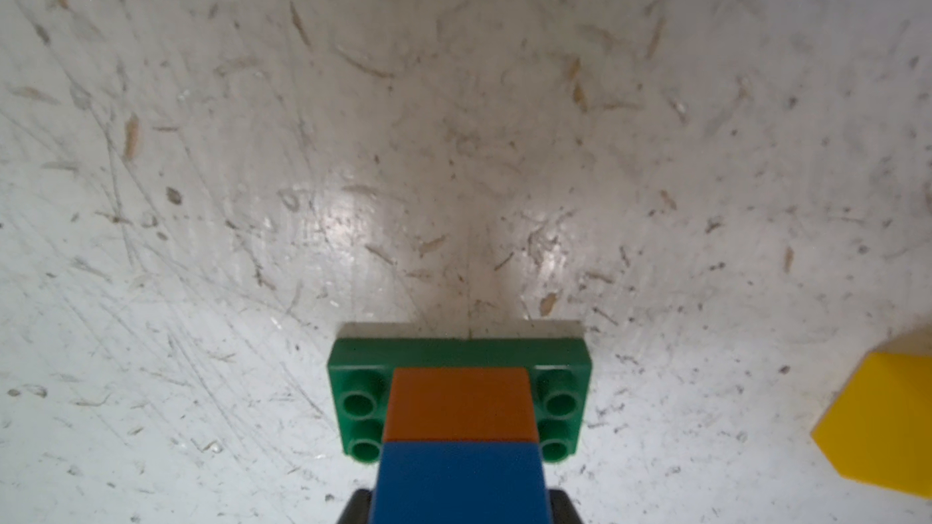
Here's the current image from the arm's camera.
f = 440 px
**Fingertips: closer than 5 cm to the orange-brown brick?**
yes

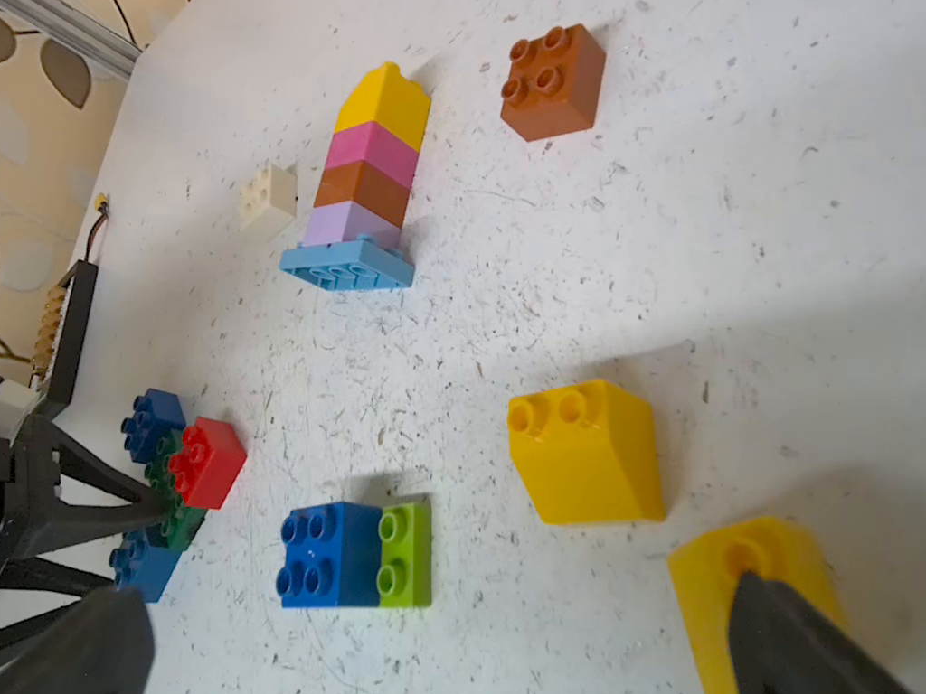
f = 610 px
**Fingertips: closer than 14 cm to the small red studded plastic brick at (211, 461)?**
no

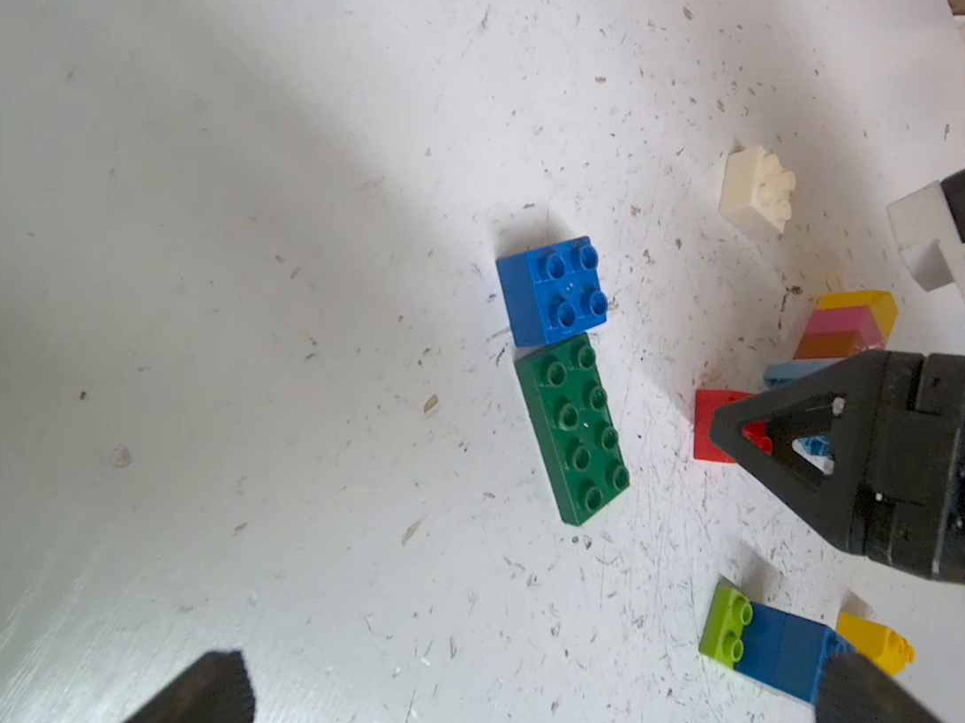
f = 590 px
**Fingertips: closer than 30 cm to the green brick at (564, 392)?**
yes

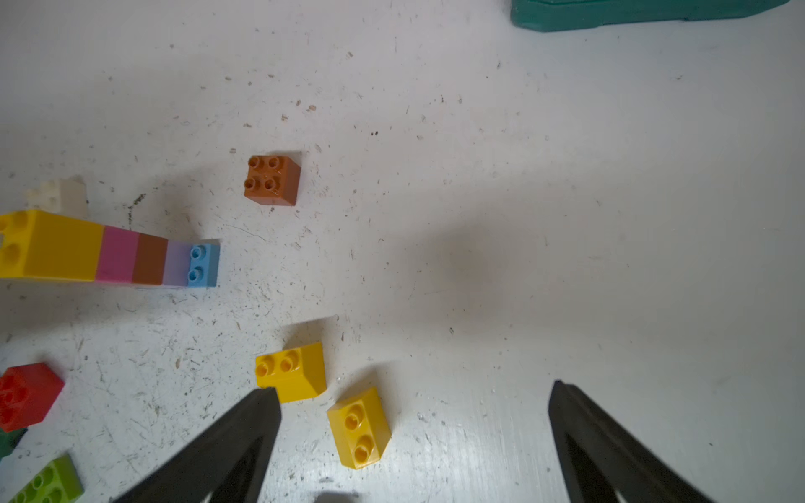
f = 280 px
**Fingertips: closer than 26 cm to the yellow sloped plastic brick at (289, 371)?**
yes

